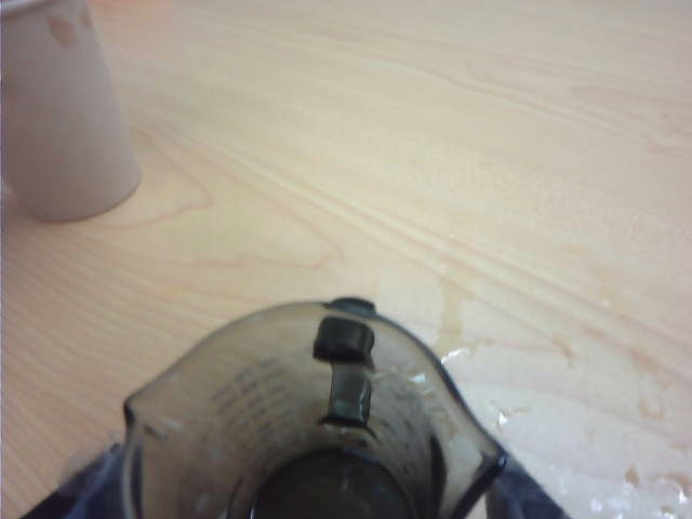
Along the gripper's pointing direction, how far is the fingertip plane from the measuring cup seen at (x=315, y=433)? Reply in plain English.
3.0cm or so.
